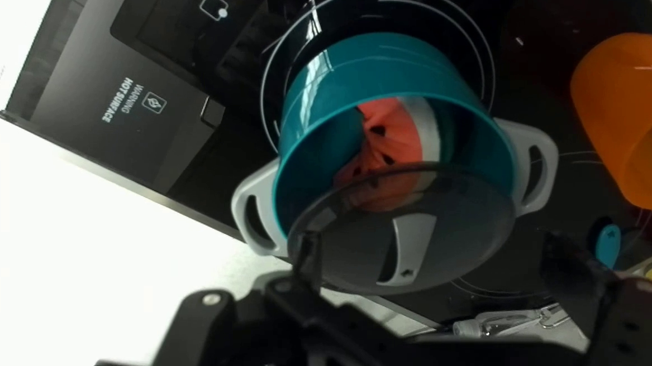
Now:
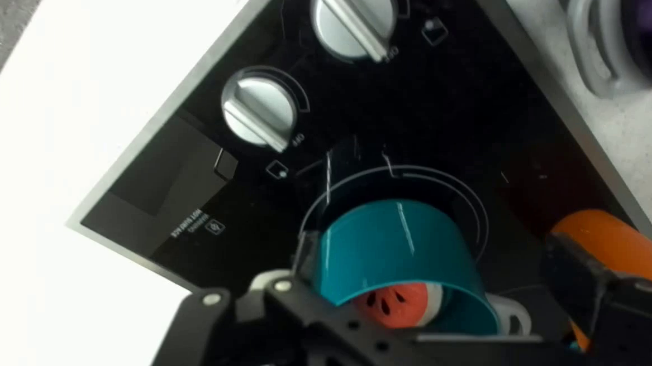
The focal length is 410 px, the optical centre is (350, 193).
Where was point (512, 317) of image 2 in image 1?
[532, 148]
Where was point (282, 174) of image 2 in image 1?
[222, 13]
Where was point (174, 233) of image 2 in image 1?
[105, 117]
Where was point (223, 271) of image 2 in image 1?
[179, 167]
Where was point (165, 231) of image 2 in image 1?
[94, 114]
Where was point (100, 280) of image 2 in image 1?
[39, 194]
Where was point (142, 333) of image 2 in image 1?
[107, 260]
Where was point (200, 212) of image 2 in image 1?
[131, 82]
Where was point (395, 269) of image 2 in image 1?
[368, 87]
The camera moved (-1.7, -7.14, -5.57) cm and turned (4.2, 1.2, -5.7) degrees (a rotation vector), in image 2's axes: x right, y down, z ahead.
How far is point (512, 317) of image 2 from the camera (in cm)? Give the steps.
Match in image 1: (532, 148)
Lens distortion: small
Corrected for the turn = (532, 148) rotated by (-4.2, -1.2, 5.7) degrees = (523, 196)
Shift in y = 196 − 317 = -121 px
Pixels from centre = 196 − 193 = 3 px
Depth = (focal length × move down − pixels from centre × move ahead) / shift = (410 × (-7.14) − 3 × (-5.57)) / (-121) = (-2927.4 − (-16.71)) / (-121) = -2910.69 / (-121) = 24.1 cm
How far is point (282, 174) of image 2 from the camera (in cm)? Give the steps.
Match in image 1: (222, 13)
Lens distortion: small
Corrected for the turn = (222, 13) rotated by (-4.2, -1.2, 5.7) degrees = (233, 35)
Shift in y = 35 − 174 = -139 px
Pixels from centre = 35 − 193 = -158 px
Depth = (focal length × move down − pixels from centre × move ahead) / shift = (410 × (-7.14) − (-158) × (-5.57)) / (-139) = (-2927.4 − 880.06) / (-139) = -3807.46 / (-139) = 27.4 cm
